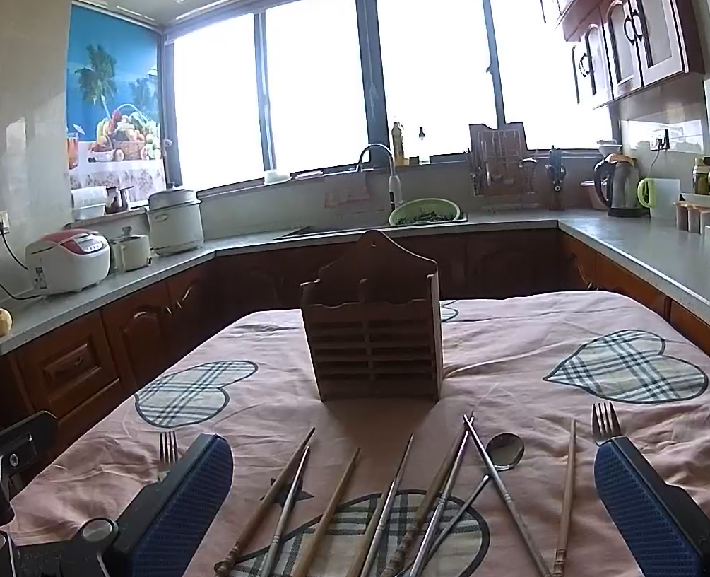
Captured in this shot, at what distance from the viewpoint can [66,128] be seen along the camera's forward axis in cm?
167.5

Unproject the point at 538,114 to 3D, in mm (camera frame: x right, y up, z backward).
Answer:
(970, 963, -2085)

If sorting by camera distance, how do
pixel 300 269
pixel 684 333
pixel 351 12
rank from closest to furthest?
pixel 684 333, pixel 300 269, pixel 351 12

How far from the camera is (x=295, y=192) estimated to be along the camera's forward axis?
2.310 meters

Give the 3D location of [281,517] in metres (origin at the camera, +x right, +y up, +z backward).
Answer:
(-0.063, -0.180, -0.310)

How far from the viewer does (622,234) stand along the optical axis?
1088mm

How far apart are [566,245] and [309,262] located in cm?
99.9

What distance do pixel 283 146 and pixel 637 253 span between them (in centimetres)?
208.5

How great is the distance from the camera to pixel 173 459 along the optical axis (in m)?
0.403

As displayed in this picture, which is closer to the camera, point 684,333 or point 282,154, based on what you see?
point 684,333

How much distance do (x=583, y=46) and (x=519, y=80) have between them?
0.518 m

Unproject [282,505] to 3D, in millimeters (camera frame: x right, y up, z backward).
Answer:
(-65, -179, -327)

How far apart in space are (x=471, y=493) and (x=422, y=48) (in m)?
2.382

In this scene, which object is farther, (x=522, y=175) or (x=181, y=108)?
(x=181, y=108)

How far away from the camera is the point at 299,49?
2.283m

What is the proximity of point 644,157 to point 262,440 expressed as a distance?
211.8 centimetres

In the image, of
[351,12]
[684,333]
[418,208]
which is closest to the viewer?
[684,333]

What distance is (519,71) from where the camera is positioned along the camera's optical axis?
205.1 centimetres

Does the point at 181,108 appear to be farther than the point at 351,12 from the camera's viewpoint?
Yes

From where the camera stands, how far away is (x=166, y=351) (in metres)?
1.495

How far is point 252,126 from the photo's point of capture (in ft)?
8.027

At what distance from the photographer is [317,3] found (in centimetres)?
218.3

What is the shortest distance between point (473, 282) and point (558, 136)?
1.113m
